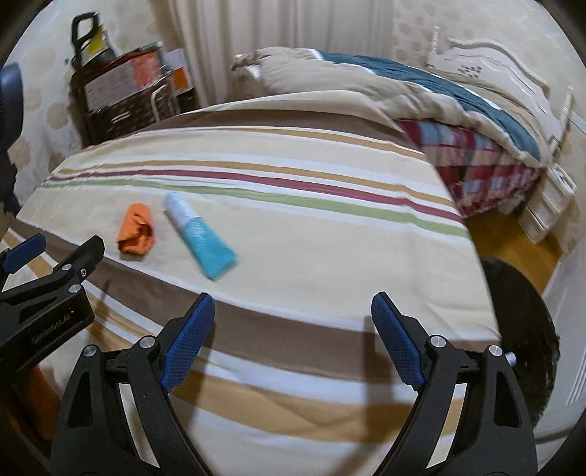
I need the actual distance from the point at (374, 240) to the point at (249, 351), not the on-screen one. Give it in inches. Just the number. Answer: 4.4
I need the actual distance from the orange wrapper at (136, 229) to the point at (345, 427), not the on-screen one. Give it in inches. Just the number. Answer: 7.5
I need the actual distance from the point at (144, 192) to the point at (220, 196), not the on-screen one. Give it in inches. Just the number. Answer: 3.8
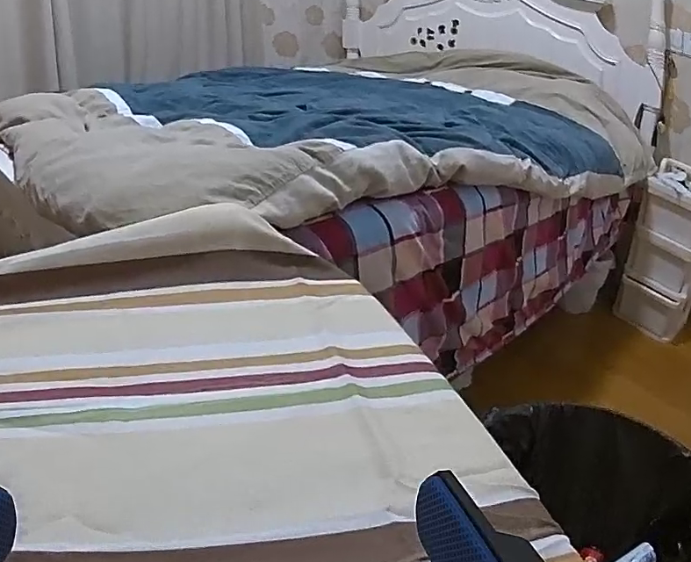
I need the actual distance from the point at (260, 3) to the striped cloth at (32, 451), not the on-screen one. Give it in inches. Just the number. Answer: 106.1
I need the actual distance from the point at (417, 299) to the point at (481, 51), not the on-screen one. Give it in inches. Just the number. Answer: 65.0
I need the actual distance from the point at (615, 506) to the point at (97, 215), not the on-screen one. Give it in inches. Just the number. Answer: 24.1
